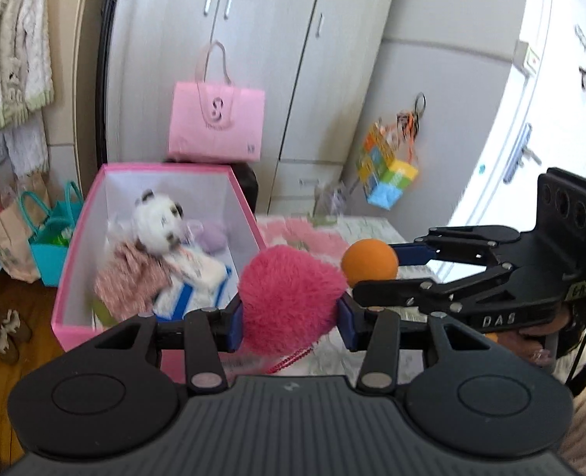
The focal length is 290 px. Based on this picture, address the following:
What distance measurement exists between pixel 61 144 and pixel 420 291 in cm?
129.2

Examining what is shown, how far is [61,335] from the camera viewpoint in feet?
0.517

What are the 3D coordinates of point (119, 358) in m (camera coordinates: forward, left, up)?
(0.061, 0.045, -0.032)

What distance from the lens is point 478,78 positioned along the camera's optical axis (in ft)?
2.107

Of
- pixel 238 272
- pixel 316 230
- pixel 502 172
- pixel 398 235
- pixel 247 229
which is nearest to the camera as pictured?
pixel 247 229

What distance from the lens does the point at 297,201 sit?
138.7 cm

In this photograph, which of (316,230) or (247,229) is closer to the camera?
(247,229)

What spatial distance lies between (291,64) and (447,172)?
68.3cm

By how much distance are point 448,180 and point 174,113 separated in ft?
2.950

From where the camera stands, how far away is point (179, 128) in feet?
2.741

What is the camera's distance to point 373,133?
1030 millimetres

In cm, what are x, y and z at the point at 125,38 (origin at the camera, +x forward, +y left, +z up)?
(65.9, 54.9, 64.7)

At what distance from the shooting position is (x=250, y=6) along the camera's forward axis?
0.752m

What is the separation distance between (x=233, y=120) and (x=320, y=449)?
38.58 inches

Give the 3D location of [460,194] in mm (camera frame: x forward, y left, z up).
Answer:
(768, -508, 129)

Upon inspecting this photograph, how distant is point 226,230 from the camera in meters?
0.442

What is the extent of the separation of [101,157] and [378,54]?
1251 mm

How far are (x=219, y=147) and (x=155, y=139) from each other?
10.66 inches

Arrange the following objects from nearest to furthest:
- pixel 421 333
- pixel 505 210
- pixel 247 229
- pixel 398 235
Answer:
pixel 421 333
pixel 247 229
pixel 398 235
pixel 505 210

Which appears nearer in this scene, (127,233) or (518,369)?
(518,369)

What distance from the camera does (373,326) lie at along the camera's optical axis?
106 millimetres

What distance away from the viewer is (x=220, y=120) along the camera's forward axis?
0.882m

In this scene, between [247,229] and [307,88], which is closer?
[247,229]
